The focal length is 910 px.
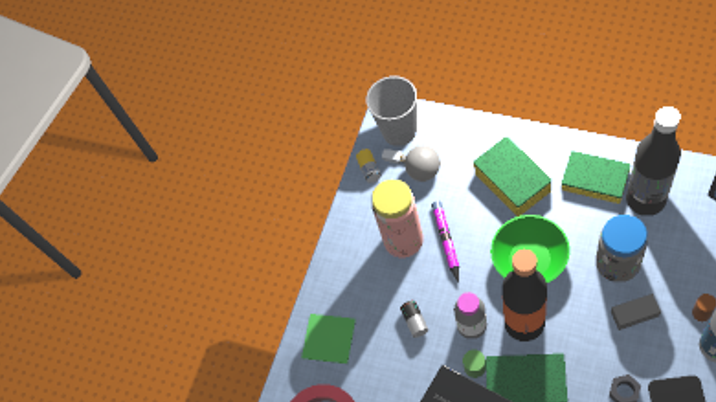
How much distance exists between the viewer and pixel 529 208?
4.646ft

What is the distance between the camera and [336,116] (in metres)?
2.509

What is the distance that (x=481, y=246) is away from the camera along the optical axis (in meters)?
1.403

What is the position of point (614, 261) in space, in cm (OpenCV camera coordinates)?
(36.0, 8.6, 127.6)

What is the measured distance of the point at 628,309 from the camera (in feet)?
4.252

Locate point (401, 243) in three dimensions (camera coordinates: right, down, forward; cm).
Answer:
(6.5, 6.4, 136.3)

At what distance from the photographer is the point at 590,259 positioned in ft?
4.476

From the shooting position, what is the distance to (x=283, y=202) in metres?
2.413

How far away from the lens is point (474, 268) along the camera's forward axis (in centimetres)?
138.9

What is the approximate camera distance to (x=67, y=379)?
2285 millimetres
